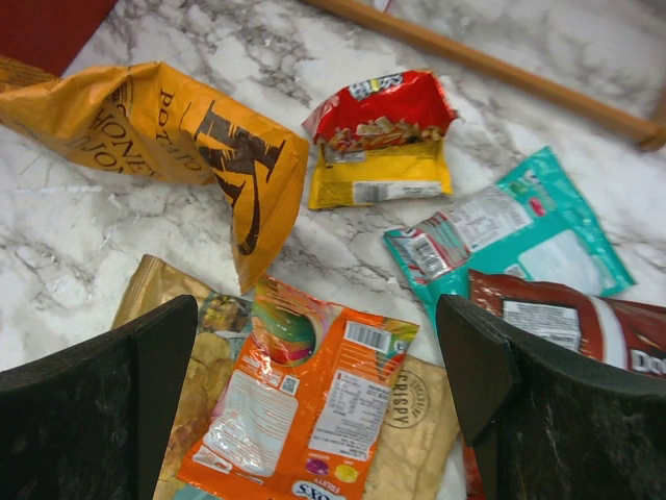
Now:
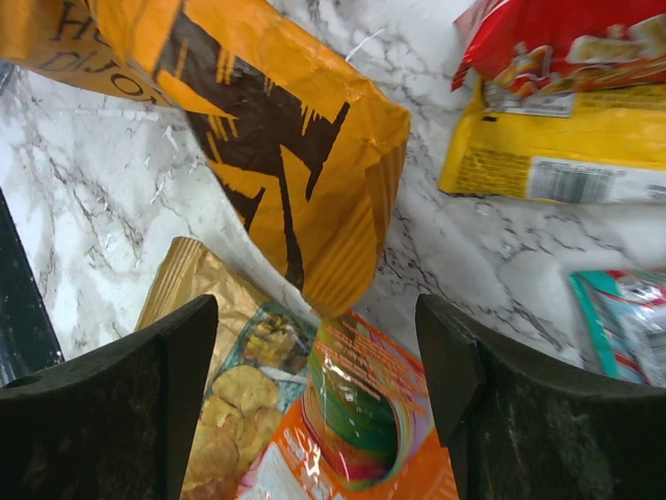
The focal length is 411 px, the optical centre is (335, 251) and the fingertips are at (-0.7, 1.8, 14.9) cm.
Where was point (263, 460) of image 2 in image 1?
[229, 386]
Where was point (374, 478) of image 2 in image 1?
[305, 356]
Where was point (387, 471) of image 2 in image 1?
[312, 351]
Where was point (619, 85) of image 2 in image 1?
[380, 146]
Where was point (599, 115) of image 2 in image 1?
[376, 159]
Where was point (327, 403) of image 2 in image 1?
[269, 323]
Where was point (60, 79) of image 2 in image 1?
[65, 154]
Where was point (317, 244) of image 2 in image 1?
[268, 207]
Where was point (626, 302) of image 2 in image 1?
[406, 237]
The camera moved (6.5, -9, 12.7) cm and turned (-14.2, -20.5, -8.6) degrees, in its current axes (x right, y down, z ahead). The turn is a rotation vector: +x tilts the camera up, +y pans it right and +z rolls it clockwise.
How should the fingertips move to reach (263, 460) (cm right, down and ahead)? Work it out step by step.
In image 1: (229, 386)
Lens distortion: small
Without the rotation = (229, 386) rotated by (14.2, 20.5, 8.6) degrees = (370, 271)
Parallax in y = 271 − 460 = -189 px
Pixels from centre = 271 − 251 = 20 px
Depth = (focal length × move down − pixels from centre × move ahead) / parallax = (411 × (-9) − 20 × 12.7) / (-189) = (-3699 − 254) / (-189) = -3953 / (-189) = 20.9 cm
Right of the camera = (x − centre x) × depth / focal length = (263 − 335) × 20.9 / 411 = -3.7 cm
Down from the camera = (y − centre y) × depth / focal length = (460 − 251) × 20.9 / 411 = 10.6 cm
Offset = (right, down, depth) − fingertips = (-3.7, 10.6, 20.9) − (-0.7, 1.8, 14.9) = (-3.0, 8.8, 6.0) cm
Would closing now pinch that exact spot? no
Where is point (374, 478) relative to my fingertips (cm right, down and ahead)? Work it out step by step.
In image 1: (305, 356)
Lens distortion: small
Without the rotation = (305, 356) rotated by (14.2, 20.5, 8.6) degrees = (446, 259)
Parallax in y = 259 − 478 = -219 px
Pixels from centre = 259 − 251 = 8 px
Depth = (focal length × move down − pixels from centre × move ahead) / parallax = (411 × (-9) − 8 × 12.7) / (-219) = (-3699 − 101.6) / (-219) = -3800.6 / (-219) = 17.4 cm
Right of the camera = (x − centre x) × depth / focal length = (374 − 335) × 17.4 / 411 = 1.7 cm
Down from the camera = (y − centre y) × depth / focal length = (478 − 251) × 17.4 / 411 = 9.6 cm
Offset = (right, down, depth) − fingertips = (1.7, 9.6, 17.4) − (-0.7, 1.8, 14.9) = (2.4, 7.8, 2.5) cm
Would closing now pinch that exact spot? no
